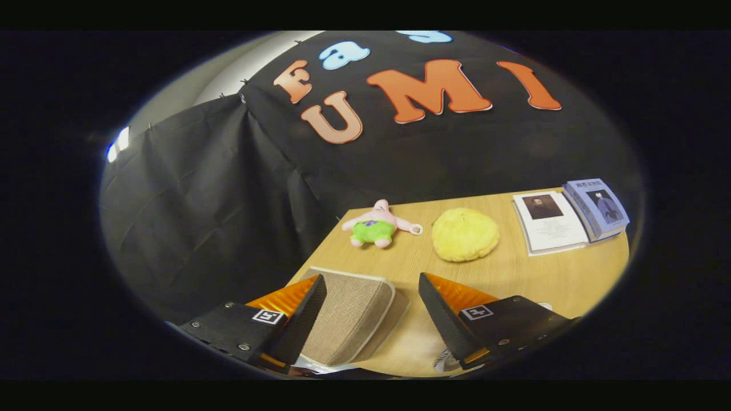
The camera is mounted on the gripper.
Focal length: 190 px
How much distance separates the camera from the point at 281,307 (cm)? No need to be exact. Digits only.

9

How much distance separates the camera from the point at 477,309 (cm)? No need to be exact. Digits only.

8

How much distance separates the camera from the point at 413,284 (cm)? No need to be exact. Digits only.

40

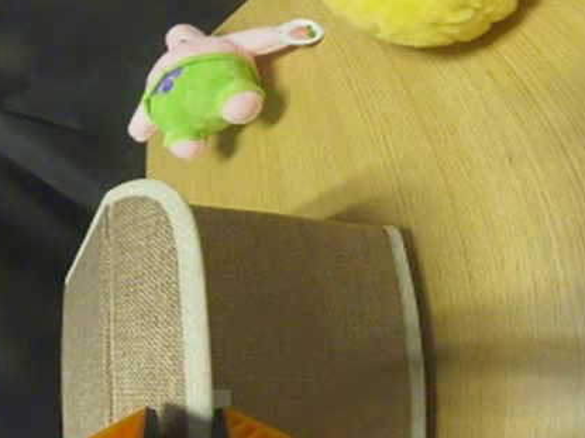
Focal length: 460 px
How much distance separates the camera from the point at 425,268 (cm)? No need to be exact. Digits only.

28

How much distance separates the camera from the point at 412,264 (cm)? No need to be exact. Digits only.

29

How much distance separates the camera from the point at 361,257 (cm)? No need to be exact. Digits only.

25

